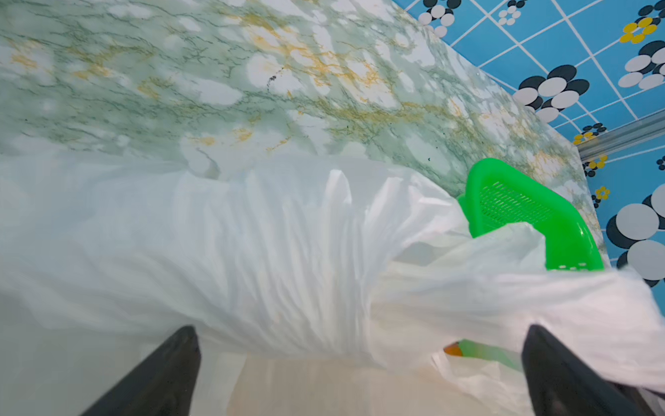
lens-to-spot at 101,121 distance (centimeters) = 24.4
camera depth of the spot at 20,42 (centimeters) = 22.8
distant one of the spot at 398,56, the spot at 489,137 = spot at 489,137
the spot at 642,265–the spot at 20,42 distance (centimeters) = 100.4
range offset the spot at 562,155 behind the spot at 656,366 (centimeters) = 57.8
